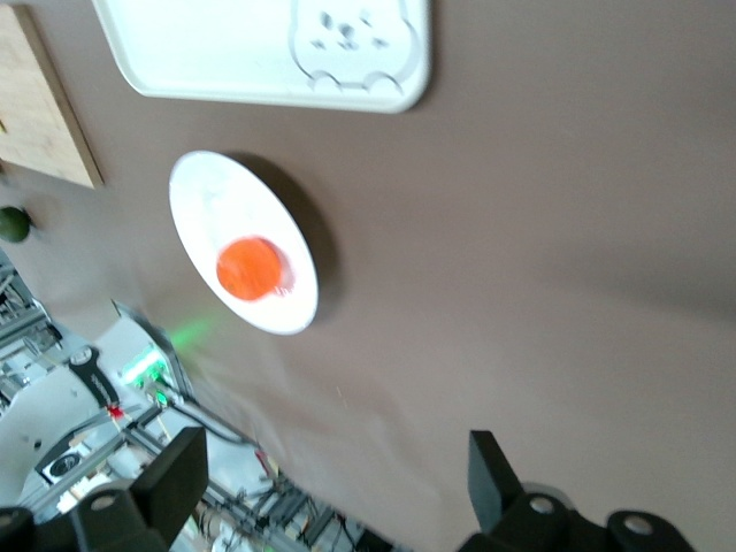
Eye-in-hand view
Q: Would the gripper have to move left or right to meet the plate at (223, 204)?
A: left
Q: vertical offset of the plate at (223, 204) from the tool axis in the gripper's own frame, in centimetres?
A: 10.4 cm up
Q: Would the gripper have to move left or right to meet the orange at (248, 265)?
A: left
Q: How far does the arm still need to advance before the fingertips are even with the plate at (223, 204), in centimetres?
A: 36.6 cm
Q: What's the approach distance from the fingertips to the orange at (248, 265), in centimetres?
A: 32.2 cm
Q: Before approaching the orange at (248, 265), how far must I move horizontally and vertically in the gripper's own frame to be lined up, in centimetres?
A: 11.7 cm left / 3.7 cm up
